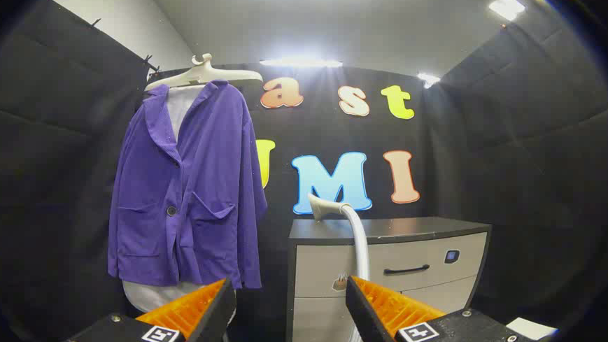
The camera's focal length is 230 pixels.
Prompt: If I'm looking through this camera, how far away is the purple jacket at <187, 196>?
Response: approx. 44.2 cm

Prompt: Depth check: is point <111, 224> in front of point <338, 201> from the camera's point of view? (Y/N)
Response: Y

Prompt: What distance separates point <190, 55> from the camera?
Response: approx. 254.3 cm

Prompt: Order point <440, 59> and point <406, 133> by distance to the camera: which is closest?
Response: point <406, 133>

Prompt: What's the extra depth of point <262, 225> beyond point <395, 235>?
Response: approx. 53.4 cm

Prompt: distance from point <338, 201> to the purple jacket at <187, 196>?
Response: approx. 69.9 cm

